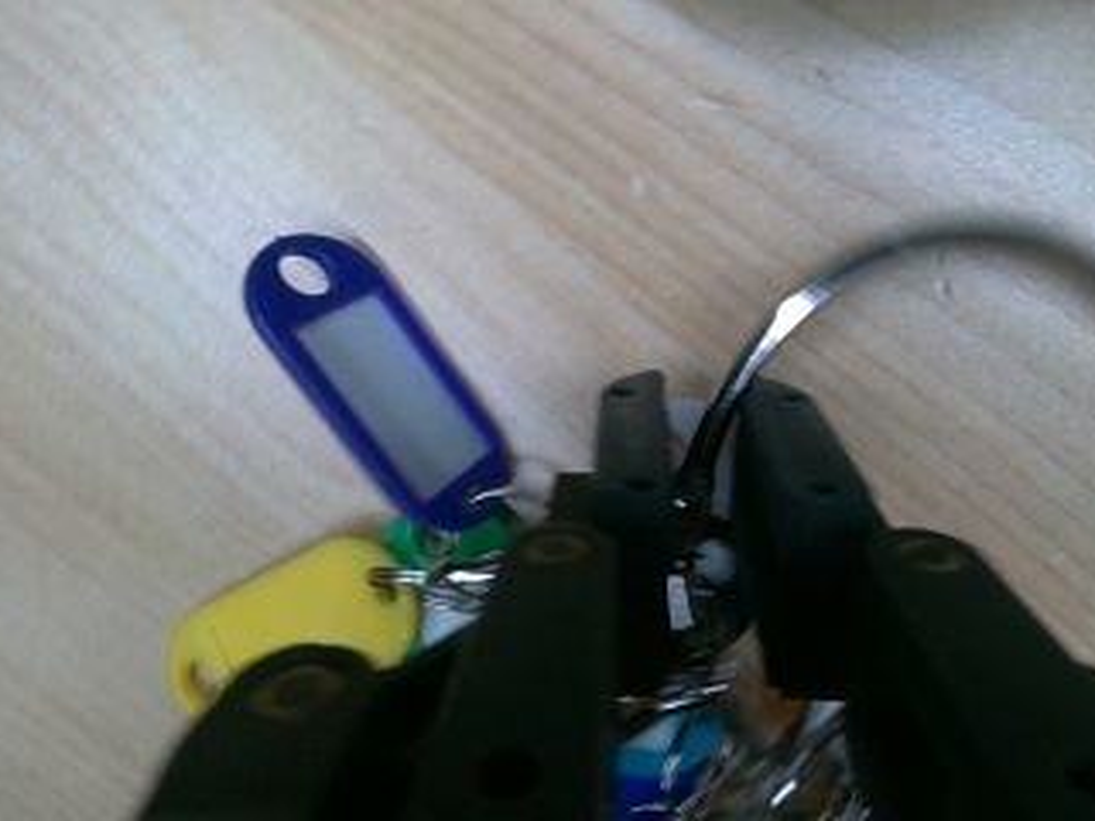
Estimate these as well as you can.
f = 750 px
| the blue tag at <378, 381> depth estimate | 10 cm. |
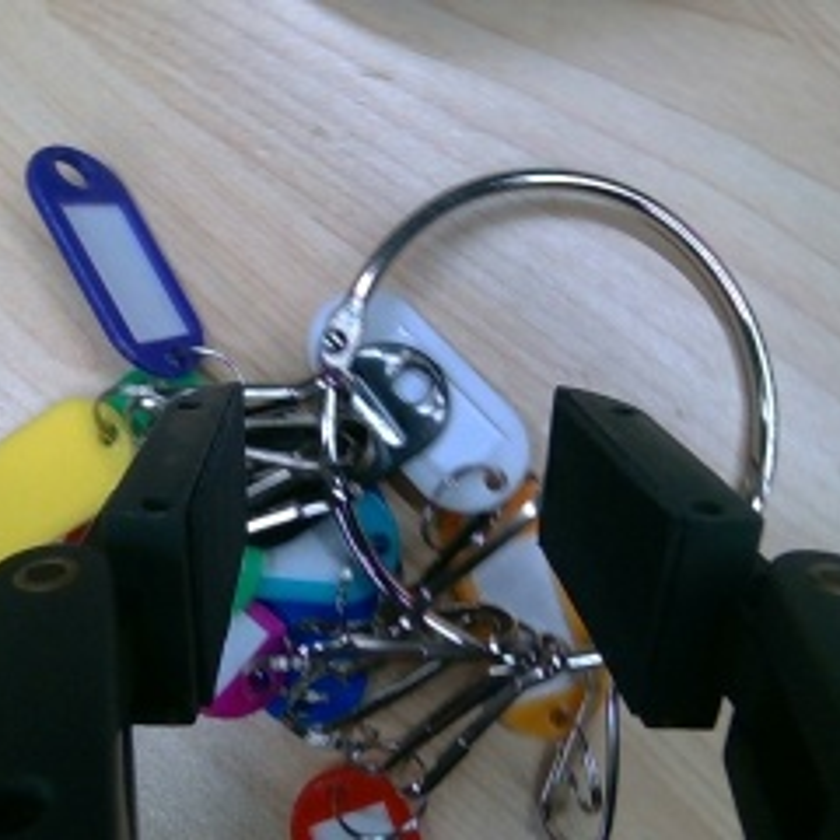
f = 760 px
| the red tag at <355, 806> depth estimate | 14 cm. |
